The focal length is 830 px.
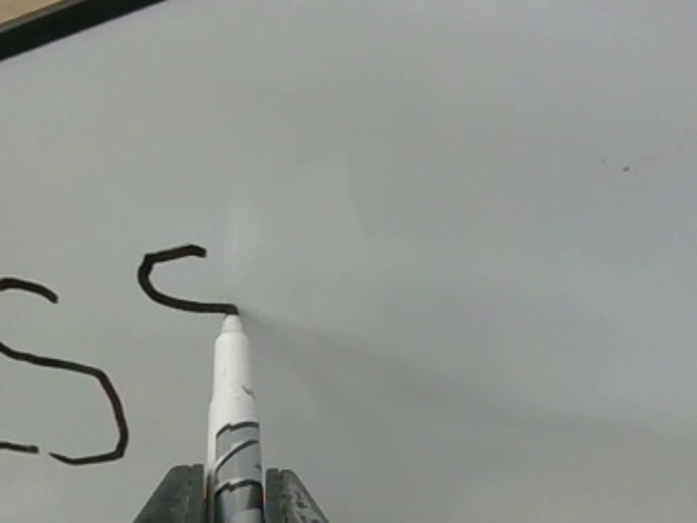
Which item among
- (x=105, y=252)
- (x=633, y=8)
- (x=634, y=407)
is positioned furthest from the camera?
(x=634, y=407)

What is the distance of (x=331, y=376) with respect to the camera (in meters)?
0.21

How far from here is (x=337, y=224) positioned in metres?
0.19

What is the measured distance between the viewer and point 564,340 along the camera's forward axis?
0.20 metres

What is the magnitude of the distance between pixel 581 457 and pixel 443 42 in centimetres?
11.5

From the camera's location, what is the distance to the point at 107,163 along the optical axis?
17.8cm

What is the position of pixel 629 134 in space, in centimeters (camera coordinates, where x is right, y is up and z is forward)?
(5.6, 2.5, 17.8)

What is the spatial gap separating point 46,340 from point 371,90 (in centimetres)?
10.1

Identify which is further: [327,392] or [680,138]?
[327,392]

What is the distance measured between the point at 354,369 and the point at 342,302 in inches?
0.78

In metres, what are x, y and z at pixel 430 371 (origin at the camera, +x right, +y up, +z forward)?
(0.020, -0.027, 0.207)

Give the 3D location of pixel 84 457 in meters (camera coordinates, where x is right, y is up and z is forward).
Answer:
(-0.075, -0.056, 0.226)

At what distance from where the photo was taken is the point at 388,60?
0.17 meters

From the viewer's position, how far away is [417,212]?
186 mm

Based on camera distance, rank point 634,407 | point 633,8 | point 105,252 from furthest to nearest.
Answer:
point 634,407 > point 105,252 > point 633,8

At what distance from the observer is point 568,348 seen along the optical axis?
0.20 metres

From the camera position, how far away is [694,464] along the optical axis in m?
0.22

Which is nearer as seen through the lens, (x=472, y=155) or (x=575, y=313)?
(x=472, y=155)

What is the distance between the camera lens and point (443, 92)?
173 millimetres

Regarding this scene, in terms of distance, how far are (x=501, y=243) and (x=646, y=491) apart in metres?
0.09

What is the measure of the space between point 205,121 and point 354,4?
0.123 feet

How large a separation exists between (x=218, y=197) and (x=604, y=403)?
10.9 cm

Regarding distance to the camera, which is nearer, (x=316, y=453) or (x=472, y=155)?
(x=472, y=155)
